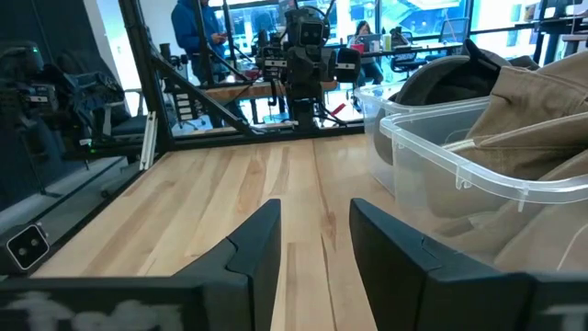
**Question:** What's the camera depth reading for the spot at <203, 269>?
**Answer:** The camera sees the spot at <203, 269> at a depth of 5.9 cm.

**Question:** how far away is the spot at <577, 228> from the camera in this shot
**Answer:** The depth of the spot at <577, 228> is 18.4 cm.

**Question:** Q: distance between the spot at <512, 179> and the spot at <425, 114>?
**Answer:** The vector from the spot at <512, 179> to the spot at <425, 114> has a length of 17.3 cm.

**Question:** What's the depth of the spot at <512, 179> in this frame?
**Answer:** Measured from the camera, the spot at <512, 179> is 17.7 cm away.

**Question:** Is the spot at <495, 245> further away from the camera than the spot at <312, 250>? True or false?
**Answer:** False.

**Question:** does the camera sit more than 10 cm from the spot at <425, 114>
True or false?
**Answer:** True.

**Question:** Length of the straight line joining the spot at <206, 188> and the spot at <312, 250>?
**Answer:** As the crow flies, the spot at <206, 188> to the spot at <312, 250> is 26.8 cm.

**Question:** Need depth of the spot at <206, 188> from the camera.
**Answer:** The estimated depth of the spot at <206, 188> from the camera is 54.8 cm.

